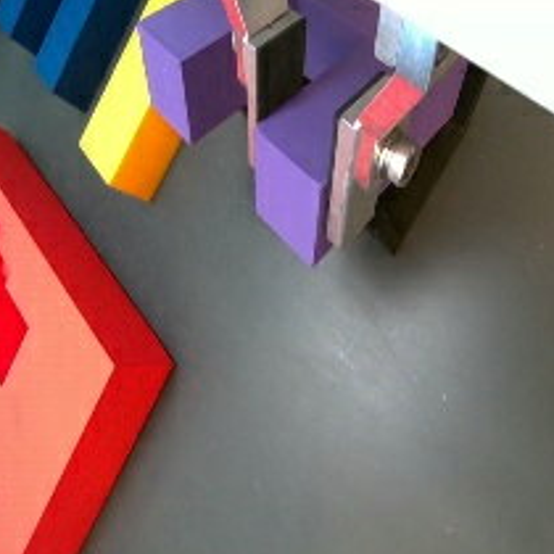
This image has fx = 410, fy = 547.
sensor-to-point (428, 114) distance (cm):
17.0
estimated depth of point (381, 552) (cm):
20.5
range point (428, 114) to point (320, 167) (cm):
6.2
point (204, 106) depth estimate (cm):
18.4
